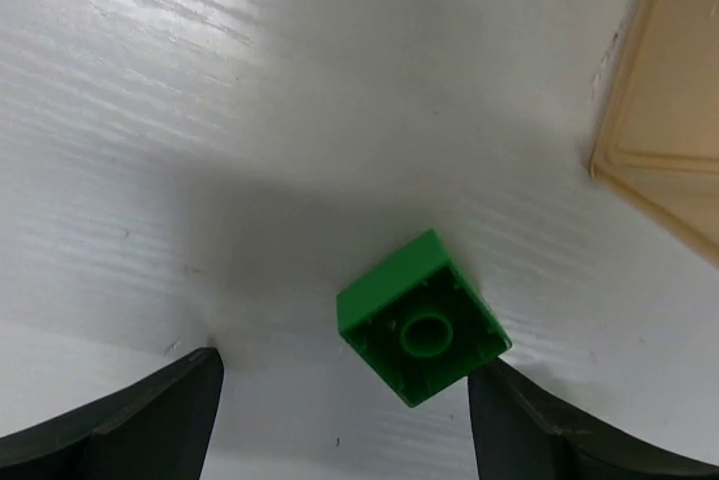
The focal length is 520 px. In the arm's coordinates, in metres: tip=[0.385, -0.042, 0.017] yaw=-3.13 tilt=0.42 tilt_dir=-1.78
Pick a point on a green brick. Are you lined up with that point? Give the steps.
Green brick: at (413, 318)
Where the gripper would land: (334, 356)
Offset right in the image ≈ 0.018 m
Offset up in the image ≈ 0.024 m
Image right, in the arm's axes = (cos(yaw), sin(yaw)) = (cos(-3.13), sin(-3.13)) = (-1.000, -0.012)
Image up, in the arm's axes = (-sin(yaw), cos(yaw)) = (0.012, -1.000)
Move = offset right × image right + offset up × image up = 0.018 × (-1.000, -0.012) + 0.024 × (0.012, -1.000) = (-0.018, -0.024) m
New position = tip + move = (0.385, -0.042) + (-0.018, -0.024) = (0.367, -0.066) m
Distance to move = √((-0.018)² + (-0.024)²) = 0.030 m
Lined up (within 0.02 m)? 0.030 ≥ 0.02, so no
